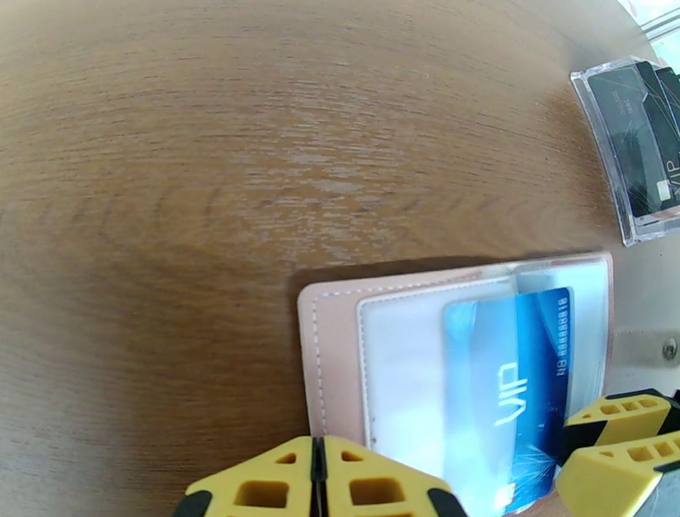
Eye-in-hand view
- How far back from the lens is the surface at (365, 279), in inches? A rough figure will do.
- 4 in
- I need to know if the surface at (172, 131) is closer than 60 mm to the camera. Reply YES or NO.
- NO
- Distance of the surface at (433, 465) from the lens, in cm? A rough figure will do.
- 9 cm
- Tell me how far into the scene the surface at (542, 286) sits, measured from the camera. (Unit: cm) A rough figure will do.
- 11 cm
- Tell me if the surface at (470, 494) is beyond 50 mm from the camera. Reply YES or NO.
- YES
